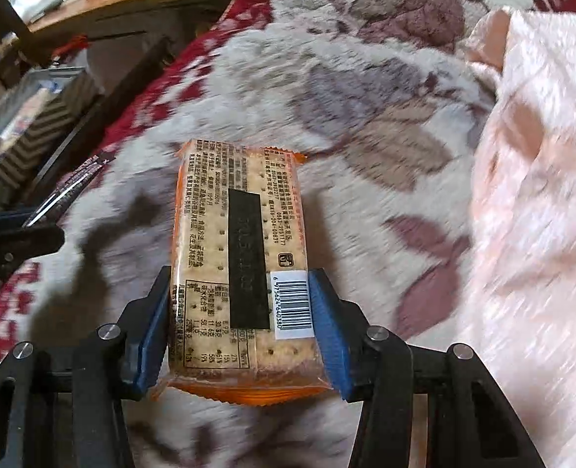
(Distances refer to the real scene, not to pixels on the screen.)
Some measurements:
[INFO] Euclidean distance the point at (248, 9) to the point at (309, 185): 286 millimeters.
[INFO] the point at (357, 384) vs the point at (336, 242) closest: The point at (357, 384).
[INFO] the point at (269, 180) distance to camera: 137 millimeters.
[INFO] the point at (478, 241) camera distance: 152 millimeters.
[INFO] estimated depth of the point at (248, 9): 305 millimeters.
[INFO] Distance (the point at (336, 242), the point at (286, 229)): 48 millimeters.
